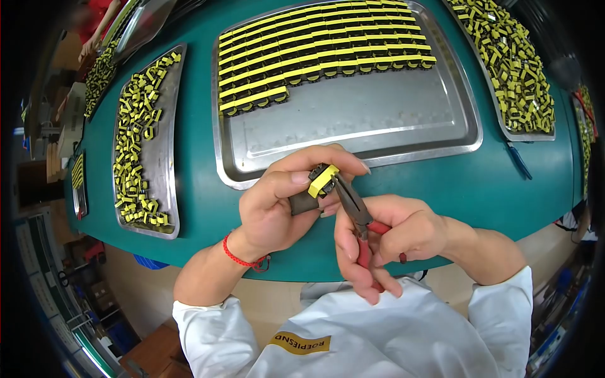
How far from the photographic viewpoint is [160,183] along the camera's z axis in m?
0.29

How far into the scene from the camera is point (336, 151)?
141 mm

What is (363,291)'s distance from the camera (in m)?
0.15

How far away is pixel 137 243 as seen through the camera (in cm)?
73.6

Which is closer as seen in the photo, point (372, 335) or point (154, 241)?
point (372, 335)

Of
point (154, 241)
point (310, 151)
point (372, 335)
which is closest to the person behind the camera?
point (310, 151)

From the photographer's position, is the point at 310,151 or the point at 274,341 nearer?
the point at 310,151

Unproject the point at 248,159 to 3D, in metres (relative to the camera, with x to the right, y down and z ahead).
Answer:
(-0.082, -0.039, 0.262)

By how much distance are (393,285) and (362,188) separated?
0.13m

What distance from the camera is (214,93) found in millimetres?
243

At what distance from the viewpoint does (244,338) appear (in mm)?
201

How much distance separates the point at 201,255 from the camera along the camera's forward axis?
0.734 feet

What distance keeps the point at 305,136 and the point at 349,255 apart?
0.535ft

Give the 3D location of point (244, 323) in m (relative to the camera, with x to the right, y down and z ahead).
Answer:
(-0.097, 0.212, 0.235)

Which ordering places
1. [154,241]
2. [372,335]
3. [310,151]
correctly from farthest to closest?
[154,241], [372,335], [310,151]

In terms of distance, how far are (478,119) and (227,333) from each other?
18.60 inches

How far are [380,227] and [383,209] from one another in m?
0.02

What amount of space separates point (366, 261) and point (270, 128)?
20.3cm

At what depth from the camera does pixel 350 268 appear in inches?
5.87

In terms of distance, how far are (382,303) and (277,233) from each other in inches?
9.98

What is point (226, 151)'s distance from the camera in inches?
10.38

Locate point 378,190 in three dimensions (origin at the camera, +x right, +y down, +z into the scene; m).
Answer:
(0.091, 0.004, 0.239)

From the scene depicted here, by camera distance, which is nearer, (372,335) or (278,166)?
(278,166)
